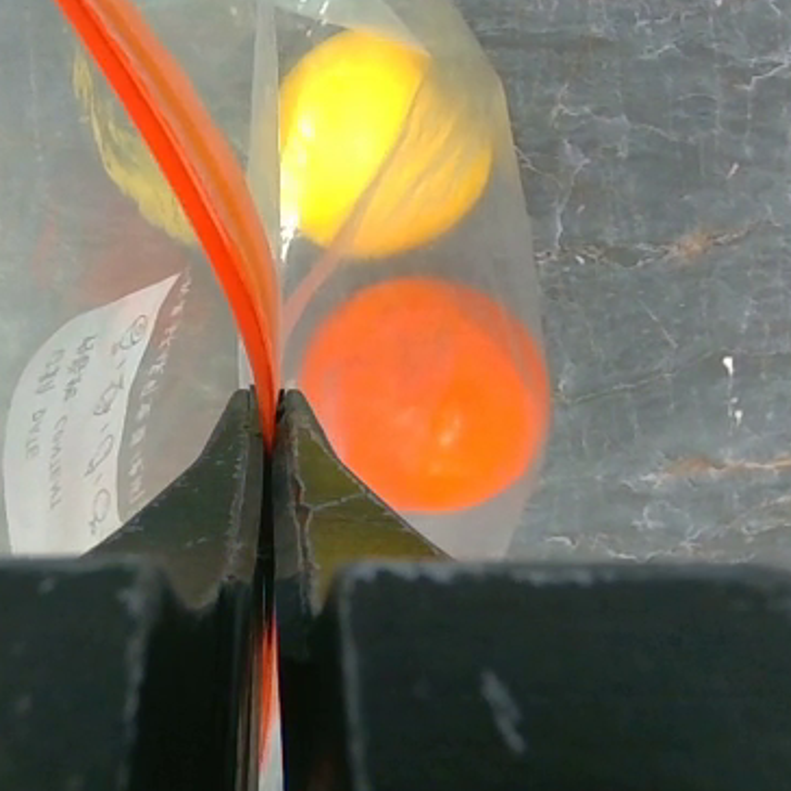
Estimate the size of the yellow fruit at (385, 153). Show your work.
True span ~ 8.5 cm
Edges: (385, 38), (385, 255)
Apparent span = 255 - 38 = 217 px
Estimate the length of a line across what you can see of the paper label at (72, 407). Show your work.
True span ~ 4.6 cm
Edges: (14, 394), (124, 420)
Apparent span = sqrt((124 - 14)**2 + (420 - 394)**2) = 113 px
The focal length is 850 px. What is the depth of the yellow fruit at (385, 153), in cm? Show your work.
Depth = focal length * true span / apparent span = 850 * 8.5 / 217 = 33.3 cm
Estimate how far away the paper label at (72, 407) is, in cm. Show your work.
Depth = focal length * true span / apparent span = 850 * 4.6 / 113 = 34.6 cm
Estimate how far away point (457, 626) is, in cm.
3.3
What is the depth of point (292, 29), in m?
0.334
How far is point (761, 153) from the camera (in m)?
0.368
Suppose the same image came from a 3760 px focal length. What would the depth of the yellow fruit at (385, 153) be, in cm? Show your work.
Depth = focal length * true span / apparent span = 3760 * 8.5 / 217 = 147.3 cm
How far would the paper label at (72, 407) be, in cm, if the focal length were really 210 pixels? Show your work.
Depth = focal length * true span / apparent span = 210 * 4.6 / 113 = 8.5 cm
